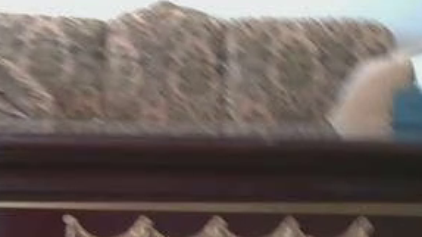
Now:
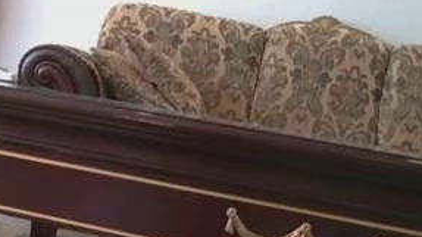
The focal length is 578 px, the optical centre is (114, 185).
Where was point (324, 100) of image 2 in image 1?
[172, 83]
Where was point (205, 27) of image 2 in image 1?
[46, 27]
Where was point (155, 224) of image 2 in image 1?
out of view
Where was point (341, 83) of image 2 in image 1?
[186, 63]
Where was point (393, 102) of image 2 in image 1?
[235, 74]
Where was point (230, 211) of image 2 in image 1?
[69, 220]
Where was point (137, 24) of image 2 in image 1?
out of view
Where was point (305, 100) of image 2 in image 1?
[155, 85]
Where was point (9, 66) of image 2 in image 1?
out of view
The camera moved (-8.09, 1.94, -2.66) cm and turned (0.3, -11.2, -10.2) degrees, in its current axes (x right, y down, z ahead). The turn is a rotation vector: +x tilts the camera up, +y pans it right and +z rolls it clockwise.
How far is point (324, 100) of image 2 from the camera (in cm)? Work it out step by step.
Same point in image 1: (172, 83)
Lens distortion: small
With the camera's turn undone = (172, 83) rotated by (-0.3, 11.2, 10.2) degrees = (307, 105)
Shift in x = 307 − 324 = -17 px
Pixels from centre = 307 − 114 = 193 px
Depth = (focal length × move right − pixels from centre × move ahead) / shift = (578 × (-8.09) − 193 × (-2.66)) / (-17) = (-4676.02 − (-513.38)) / (-17) = -4162.64 / (-17) = 244.9 cm
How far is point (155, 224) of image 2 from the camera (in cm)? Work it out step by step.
Same point in image 1: out of view, so can't triangulate
Estimated depth ≈ 90.6 cm
